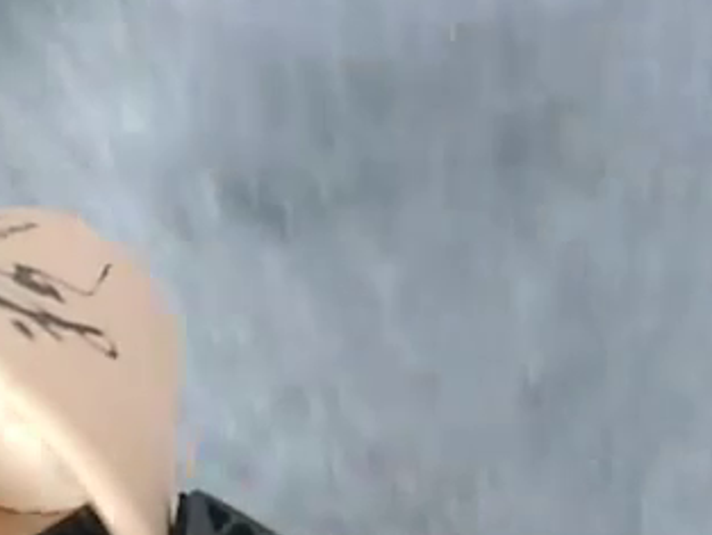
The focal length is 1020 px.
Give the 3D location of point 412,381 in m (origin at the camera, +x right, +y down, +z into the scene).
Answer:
(0.017, 0.033, 0.303)

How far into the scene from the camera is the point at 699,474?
313 millimetres

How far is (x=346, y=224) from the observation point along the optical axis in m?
0.30

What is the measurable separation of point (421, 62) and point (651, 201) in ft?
0.26

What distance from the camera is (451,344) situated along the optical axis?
12.03 inches

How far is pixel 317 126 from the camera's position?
307mm

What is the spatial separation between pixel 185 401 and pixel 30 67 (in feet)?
0.35

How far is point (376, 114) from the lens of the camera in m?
0.31

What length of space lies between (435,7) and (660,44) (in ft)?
0.23

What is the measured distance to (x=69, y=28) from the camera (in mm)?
298

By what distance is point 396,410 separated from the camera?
0.987ft

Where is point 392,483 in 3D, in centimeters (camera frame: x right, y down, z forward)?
(1.1, 6.3, 29.8)

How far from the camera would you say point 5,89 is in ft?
0.96

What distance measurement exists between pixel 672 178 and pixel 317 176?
0.348 ft

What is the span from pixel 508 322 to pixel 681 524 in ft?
0.26

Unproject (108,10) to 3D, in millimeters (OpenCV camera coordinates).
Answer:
(-72, -75, 301)

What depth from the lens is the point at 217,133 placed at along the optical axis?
0.990 ft

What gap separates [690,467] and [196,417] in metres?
0.15
